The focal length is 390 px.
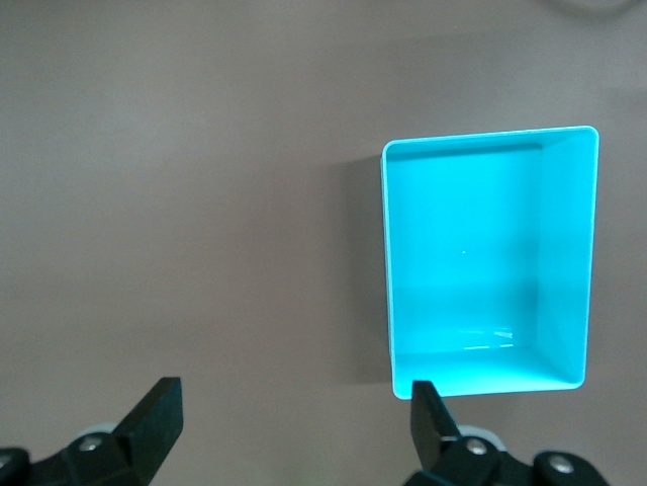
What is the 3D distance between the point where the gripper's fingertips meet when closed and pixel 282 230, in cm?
40.6

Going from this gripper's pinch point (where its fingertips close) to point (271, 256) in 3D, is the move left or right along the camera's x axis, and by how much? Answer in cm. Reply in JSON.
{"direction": "left", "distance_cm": 6.8}

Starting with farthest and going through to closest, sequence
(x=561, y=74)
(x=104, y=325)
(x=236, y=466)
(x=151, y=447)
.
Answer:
(x=236, y=466)
(x=104, y=325)
(x=561, y=74)
(x=151, y=447)

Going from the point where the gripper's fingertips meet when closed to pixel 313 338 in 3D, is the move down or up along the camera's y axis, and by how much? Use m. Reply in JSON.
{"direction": "down", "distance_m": 0.082}

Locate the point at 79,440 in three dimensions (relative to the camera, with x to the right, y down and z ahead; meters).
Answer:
(-0.066, 0.053, 0.104)

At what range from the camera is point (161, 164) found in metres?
0.544

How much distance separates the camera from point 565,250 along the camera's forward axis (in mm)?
509

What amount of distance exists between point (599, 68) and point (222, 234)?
555 millimetres

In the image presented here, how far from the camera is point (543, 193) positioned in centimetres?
54.2

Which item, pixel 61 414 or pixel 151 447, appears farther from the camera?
pixel 61 414

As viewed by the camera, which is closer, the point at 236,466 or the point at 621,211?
the point at 621,211

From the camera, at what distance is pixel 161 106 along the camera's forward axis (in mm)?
529

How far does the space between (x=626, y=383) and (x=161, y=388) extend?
0.708 m

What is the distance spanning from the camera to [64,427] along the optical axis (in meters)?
0.626

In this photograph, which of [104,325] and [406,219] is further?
[104,325]

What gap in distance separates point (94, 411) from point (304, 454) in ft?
1.126

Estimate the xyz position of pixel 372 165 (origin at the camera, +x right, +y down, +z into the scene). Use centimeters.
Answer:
(6.4, -10.9, 53.9)

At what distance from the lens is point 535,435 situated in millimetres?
613

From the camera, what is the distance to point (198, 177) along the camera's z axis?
0.547 m

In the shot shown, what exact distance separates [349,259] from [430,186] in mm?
153

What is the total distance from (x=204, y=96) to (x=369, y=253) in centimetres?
31.3

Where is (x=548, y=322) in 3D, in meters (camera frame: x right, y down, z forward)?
(0.320, 0.112, 0.558)

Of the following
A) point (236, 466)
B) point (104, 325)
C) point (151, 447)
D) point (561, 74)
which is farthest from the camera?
point (236, 466)

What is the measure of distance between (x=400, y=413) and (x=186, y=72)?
58.7cm

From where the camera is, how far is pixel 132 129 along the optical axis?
53.6 cm

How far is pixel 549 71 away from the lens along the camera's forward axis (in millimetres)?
512

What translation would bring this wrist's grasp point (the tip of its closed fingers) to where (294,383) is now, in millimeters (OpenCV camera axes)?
(-37, 154, 440)
